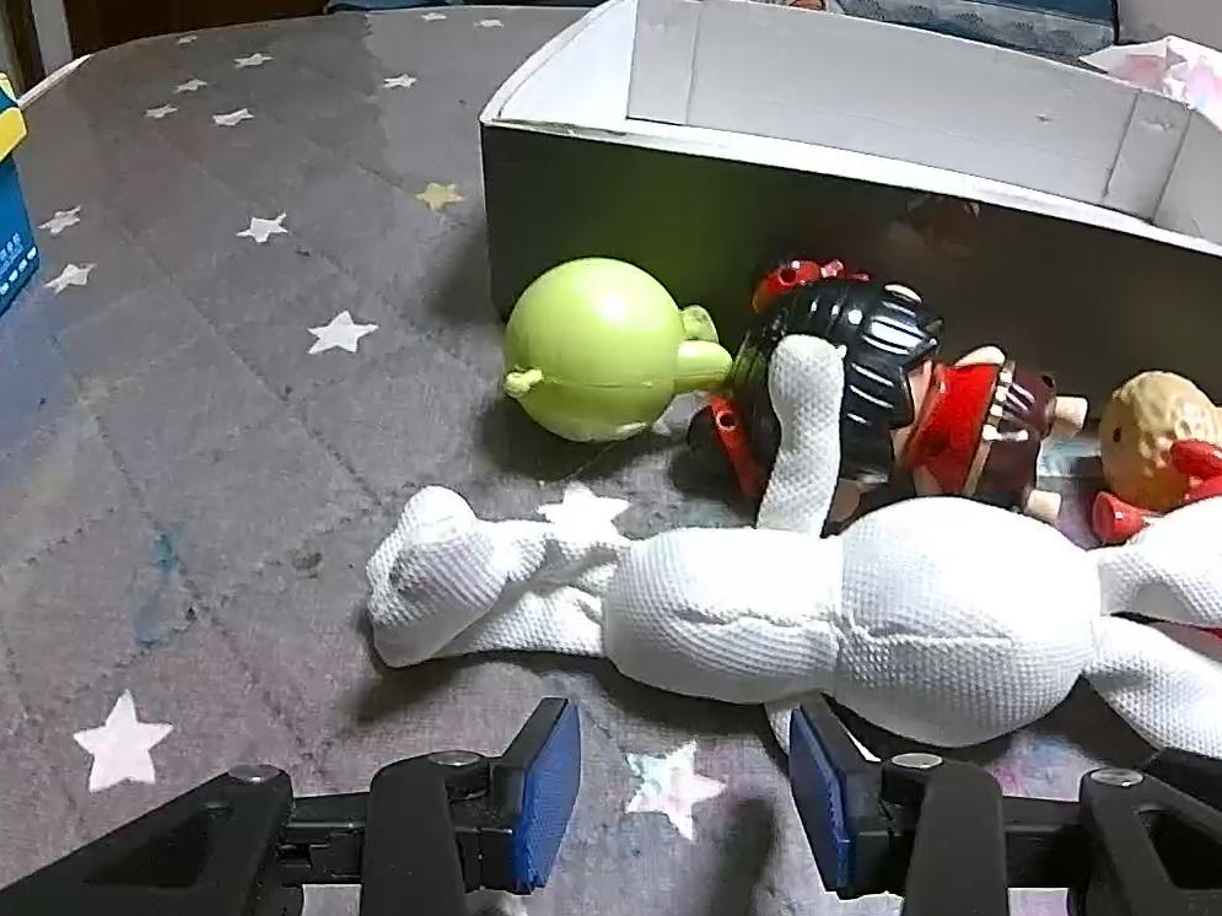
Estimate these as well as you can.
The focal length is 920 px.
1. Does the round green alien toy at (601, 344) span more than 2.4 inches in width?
no
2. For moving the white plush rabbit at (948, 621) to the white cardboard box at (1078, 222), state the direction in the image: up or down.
up
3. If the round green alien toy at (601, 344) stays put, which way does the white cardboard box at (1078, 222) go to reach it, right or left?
left
